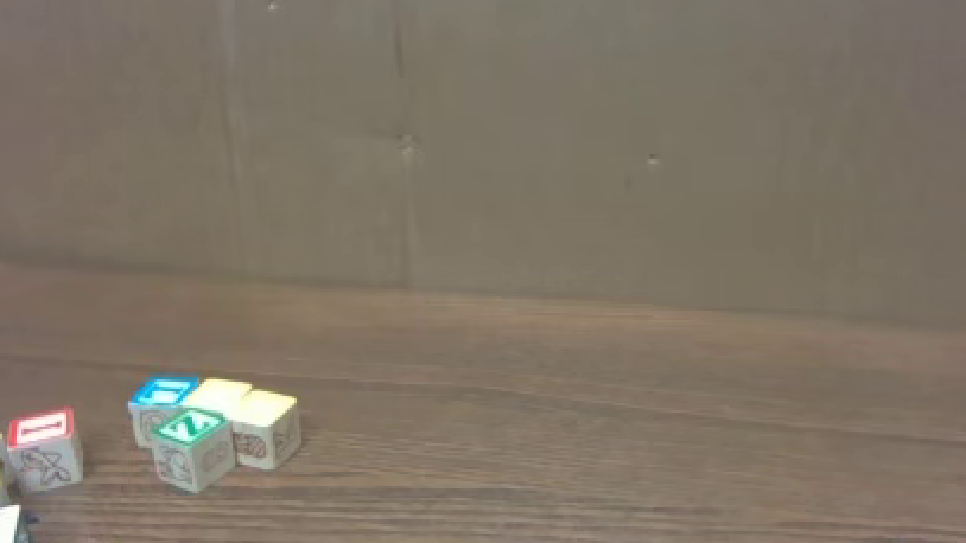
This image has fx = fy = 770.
In the picture, is moving to the pale block at pixel (193, 461) from the centre a move towards or away from the left edge?
Answer:
towards
Which border of the image, right or left, is farther from the pale block at pixel (193, 461)?
Answer:
right
